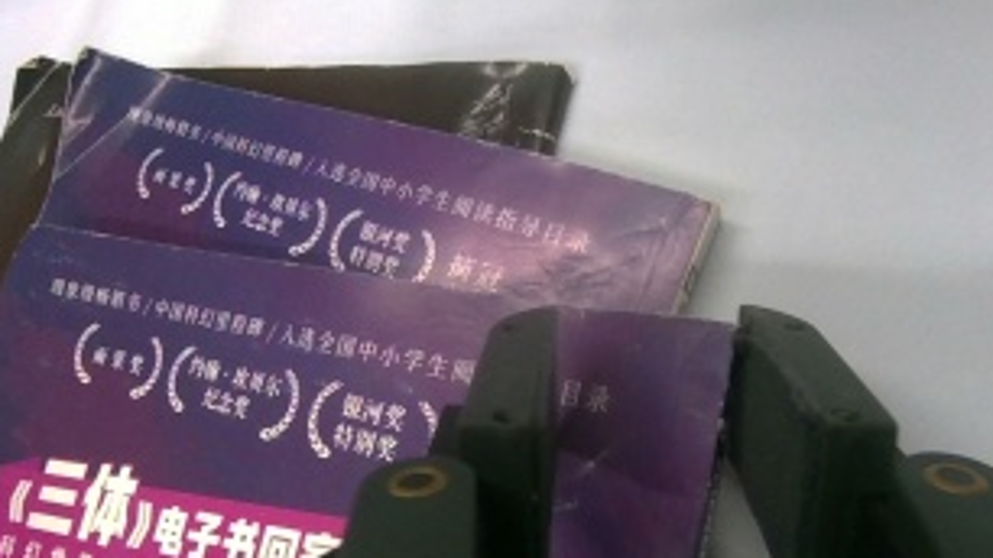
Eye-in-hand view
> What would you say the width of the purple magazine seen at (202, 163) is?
Approximately 1.3 in
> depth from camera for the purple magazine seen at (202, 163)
Approximately 6.9 in
